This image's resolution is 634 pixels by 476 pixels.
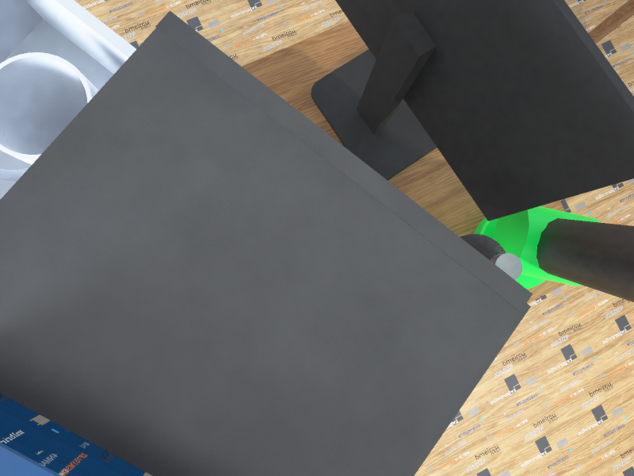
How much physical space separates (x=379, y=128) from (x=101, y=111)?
0.568 meters

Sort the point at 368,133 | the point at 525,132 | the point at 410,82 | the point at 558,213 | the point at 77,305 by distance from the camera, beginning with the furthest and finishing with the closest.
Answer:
the point at 368,133 > the point at 558,213 > the point at 410,82 > the point at 525,132 > the point at 77,305

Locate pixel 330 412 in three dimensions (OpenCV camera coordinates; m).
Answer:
(0.008, 0.096, 0.237)

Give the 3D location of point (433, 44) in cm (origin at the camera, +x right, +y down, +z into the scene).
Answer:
(13.8, -22.8, 50.5)

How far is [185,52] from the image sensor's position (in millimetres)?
251

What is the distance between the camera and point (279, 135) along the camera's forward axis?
0.822 ft

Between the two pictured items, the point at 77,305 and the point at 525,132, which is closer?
the point at 77,305

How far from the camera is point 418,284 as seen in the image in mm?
248

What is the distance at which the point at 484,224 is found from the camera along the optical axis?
747 millimetres

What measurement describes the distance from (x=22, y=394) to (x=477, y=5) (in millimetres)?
476

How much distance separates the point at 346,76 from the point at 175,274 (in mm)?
637

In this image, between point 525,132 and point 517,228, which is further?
point 517,228

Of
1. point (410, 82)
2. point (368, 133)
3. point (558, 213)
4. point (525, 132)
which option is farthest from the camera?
point (368, 133)

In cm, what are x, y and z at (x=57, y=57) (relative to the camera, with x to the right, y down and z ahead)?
(-17.9, -12.4, 29.6)

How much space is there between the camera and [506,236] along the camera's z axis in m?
0.673

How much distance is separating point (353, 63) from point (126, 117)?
2.018 feet

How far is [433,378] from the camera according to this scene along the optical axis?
0.797 ft

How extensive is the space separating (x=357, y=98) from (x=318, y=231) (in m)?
0.588

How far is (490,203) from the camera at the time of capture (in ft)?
2.000

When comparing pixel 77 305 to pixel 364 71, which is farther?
pixel 364 71

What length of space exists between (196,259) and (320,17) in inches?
57.91

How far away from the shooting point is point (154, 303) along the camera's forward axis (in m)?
0.236

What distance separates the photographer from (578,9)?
5.117 ft
